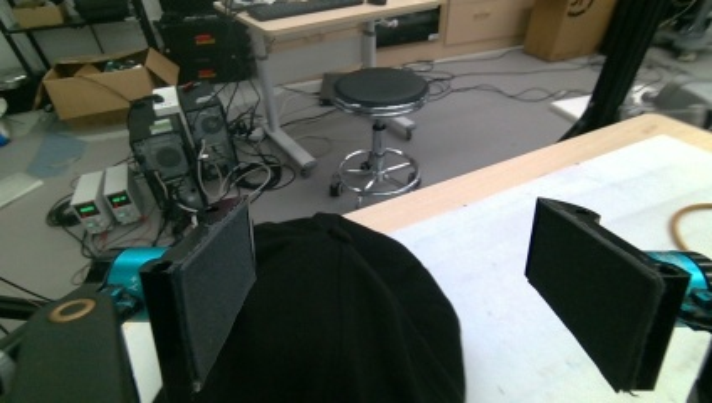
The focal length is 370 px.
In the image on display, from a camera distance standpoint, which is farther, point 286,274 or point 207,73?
point 207,73

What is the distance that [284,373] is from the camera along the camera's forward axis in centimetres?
20.5

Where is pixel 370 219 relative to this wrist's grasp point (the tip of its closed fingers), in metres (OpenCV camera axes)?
(0.008, 0.015, 0.353)

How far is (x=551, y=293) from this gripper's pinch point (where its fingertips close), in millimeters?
48

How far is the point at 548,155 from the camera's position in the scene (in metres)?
0.573

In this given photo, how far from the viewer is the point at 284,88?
2393mm

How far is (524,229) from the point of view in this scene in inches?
16.70

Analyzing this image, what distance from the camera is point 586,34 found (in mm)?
2646

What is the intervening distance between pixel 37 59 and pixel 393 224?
9.884 feet

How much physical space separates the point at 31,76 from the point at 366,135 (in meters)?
2.227

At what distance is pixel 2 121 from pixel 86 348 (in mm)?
2814

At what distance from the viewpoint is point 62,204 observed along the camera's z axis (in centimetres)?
151.9

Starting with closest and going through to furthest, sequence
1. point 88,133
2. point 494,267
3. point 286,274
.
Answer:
point 286,274
point 494,267
point 88,133

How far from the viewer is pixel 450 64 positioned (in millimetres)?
2685

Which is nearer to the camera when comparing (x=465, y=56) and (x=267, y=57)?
(x=267, y=57)

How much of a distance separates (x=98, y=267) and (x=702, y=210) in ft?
1.959

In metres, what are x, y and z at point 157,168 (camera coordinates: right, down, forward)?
(-0.703, -0.116, 1.281)

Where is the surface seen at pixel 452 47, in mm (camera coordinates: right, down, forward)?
(733, -1171, 2768)

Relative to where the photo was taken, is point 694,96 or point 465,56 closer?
point 694,96

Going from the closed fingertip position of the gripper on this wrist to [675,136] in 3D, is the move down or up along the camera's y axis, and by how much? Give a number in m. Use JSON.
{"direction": "up", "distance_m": 0.116}

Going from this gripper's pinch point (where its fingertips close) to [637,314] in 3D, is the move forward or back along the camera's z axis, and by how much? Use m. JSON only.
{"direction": "back", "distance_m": 0.048}

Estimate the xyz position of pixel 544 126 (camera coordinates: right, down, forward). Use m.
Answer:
(0.997, -0.395, 1.918)

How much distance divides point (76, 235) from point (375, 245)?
1.494 metres

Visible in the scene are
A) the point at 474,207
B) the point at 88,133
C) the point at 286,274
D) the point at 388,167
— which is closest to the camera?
the point at 286,274

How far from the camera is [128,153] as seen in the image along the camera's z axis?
181.7cm

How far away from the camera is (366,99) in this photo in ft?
3.568

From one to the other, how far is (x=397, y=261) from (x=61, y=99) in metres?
2.265
